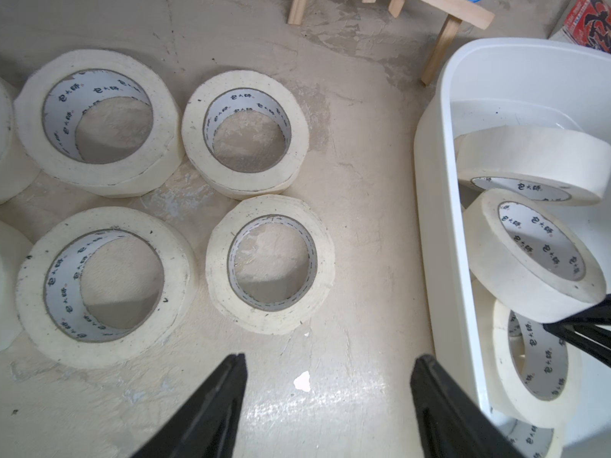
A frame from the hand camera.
> If this photo were printed on clear film and viewed from the front, would the topmost roll at pixel (553, 164) be on the right or left of the tape roll at pixel (240, 89)?
Right
> Would cropping away the right half of this picture keep the topmost roll at pixel (553, 164) in view?
No
